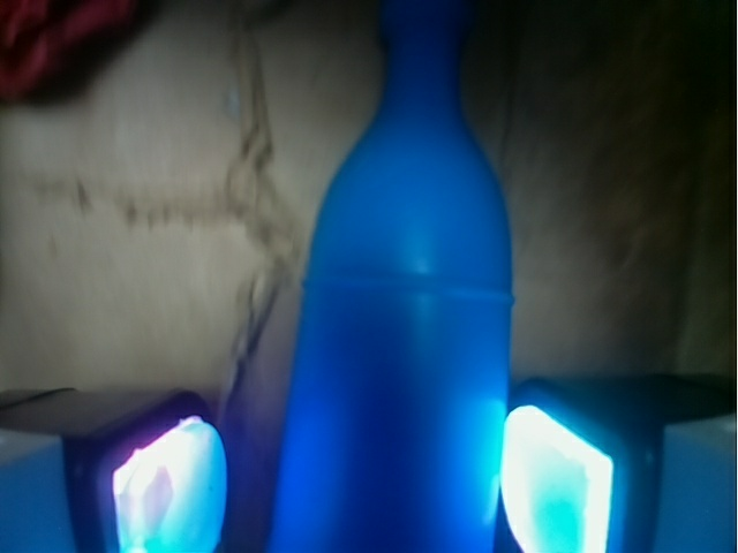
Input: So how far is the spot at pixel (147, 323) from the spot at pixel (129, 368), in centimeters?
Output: 0.9 centimeters.
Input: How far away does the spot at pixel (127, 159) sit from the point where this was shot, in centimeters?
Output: 7.3 centimeters.
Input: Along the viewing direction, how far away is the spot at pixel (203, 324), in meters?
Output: 0.074 meters.
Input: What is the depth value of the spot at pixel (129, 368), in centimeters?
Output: 7.2 centimeters.
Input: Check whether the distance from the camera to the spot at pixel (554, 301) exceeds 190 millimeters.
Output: No.
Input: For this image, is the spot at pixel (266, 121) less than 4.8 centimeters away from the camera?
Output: No.
